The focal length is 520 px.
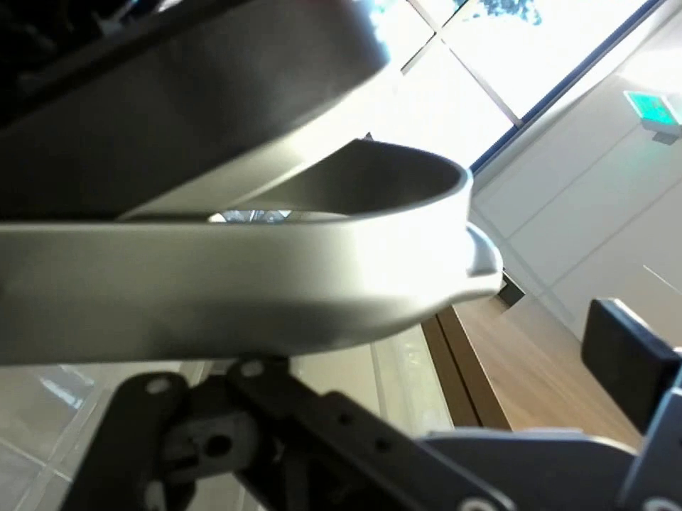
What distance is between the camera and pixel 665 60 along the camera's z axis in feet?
9.026

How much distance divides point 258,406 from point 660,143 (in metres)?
2.840

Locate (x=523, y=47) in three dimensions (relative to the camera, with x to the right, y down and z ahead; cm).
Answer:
(126.6, -144.7, 362.8)

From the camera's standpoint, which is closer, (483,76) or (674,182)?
(674,182)

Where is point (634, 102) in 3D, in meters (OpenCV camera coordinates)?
(1.505, -0.788, 2.677)

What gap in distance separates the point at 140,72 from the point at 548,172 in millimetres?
3268

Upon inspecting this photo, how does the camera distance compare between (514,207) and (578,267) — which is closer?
(578,267)

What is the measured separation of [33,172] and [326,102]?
63 millimetres

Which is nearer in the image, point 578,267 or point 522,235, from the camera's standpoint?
point 578,267

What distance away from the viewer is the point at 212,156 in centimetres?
10.9

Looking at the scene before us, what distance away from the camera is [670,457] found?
0.081 m

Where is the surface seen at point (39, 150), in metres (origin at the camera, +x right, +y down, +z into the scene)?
(-0.063, -0.022, 0.109)

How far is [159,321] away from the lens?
0.114 m

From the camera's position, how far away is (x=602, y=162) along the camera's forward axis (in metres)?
2.716

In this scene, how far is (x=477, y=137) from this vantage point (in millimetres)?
3961

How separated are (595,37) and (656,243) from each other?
195.2cm

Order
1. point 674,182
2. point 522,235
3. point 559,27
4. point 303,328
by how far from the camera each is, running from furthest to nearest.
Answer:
point 559,27, point 522,235, point 674,182, point 303,328

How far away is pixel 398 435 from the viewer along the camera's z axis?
0.087 metres

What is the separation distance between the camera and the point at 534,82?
3.693 m

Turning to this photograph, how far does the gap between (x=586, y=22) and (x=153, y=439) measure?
13.290 feet

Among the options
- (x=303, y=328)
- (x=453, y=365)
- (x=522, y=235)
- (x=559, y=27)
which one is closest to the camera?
(x=303, y=328)

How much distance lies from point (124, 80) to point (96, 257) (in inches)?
1.42

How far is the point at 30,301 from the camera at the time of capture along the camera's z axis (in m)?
0.110
